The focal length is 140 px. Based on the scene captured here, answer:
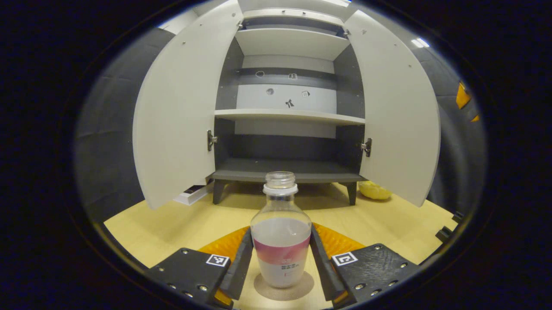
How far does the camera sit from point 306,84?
24.67 inches

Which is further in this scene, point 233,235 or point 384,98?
point 384,98

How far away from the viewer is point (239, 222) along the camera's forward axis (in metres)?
0.35

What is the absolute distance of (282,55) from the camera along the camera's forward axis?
582 mm

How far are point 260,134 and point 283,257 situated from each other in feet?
1.95

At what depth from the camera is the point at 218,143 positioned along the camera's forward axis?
1.460 feet

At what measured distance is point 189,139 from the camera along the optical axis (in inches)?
10.90

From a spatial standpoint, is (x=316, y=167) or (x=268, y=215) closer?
(x=268, y=215)

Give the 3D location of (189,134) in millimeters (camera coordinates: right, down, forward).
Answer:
(-203, -59, 272)

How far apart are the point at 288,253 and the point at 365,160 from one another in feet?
1.35

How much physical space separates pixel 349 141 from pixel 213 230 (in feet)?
1.94

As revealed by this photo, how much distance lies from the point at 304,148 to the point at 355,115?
300 millimetres

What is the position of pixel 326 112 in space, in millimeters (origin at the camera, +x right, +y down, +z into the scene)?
(267, -271, 664)

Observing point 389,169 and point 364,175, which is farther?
point 364,175

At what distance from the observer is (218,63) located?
33.2 cm

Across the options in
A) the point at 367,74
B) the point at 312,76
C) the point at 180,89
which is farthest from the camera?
the point at 312,76

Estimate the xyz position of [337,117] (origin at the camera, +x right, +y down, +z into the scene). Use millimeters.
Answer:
(179, -132, 362)

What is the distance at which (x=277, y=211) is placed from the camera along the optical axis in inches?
4.76

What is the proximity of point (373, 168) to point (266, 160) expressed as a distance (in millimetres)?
418

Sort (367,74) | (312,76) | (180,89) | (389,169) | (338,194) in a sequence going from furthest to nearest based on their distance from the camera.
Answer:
1. (312,76)
2. (338,194)
3. (367,74)
4. (389,169)
5. (180,89)

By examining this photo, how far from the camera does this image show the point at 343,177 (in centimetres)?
38.4

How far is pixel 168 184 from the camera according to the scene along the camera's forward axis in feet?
0.67

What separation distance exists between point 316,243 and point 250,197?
44.7 cm
